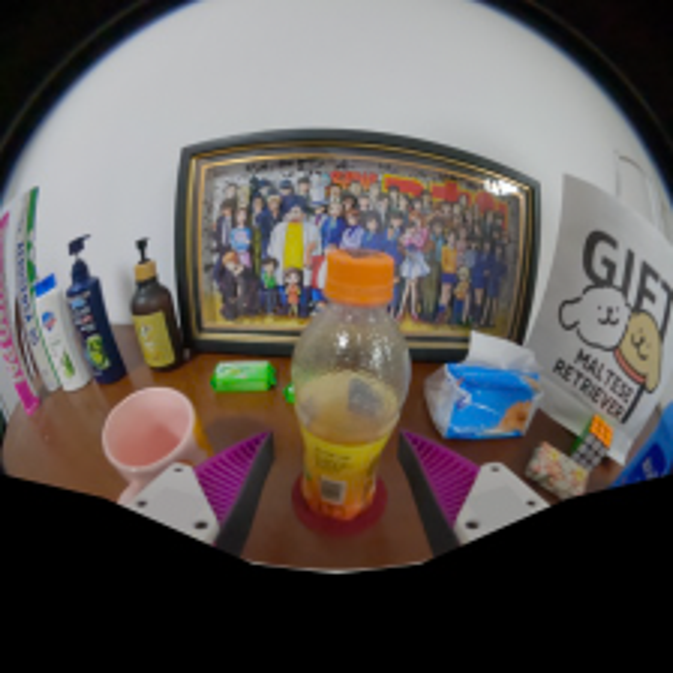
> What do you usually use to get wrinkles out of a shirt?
an iron
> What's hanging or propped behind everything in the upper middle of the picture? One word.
Picture
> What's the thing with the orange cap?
a clear plastic drink bottle
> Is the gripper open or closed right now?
The gripper is open.
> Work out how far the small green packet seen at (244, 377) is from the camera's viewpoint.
33.5cm.
